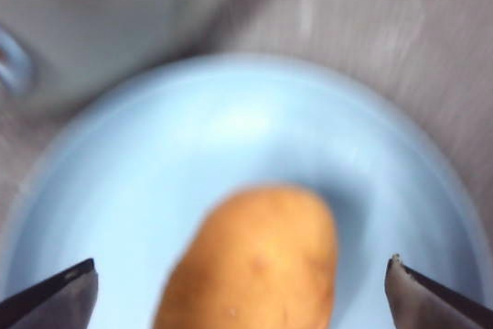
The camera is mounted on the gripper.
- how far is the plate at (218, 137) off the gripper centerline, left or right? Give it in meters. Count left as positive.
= +0.012
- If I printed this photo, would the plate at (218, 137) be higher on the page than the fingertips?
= yes
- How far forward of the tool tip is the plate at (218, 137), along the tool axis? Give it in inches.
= 3.1
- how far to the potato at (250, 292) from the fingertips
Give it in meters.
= 0.008
